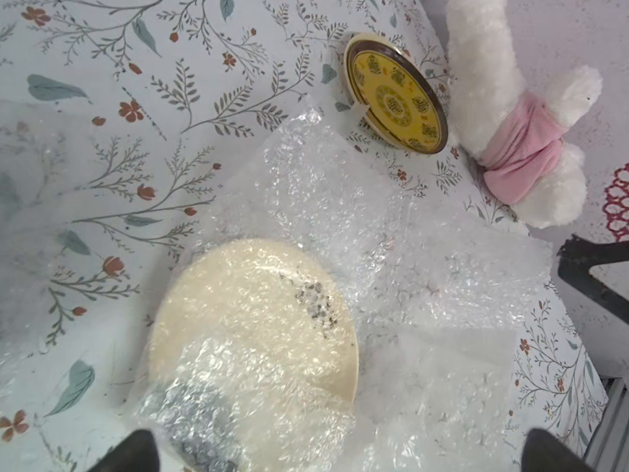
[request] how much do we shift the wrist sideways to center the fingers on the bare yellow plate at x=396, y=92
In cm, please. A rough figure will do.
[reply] Right: 6 cm.
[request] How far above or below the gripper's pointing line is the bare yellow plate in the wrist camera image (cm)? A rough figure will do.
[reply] Up: 2 cm.
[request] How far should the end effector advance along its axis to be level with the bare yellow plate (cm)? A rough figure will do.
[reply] 43 cm.
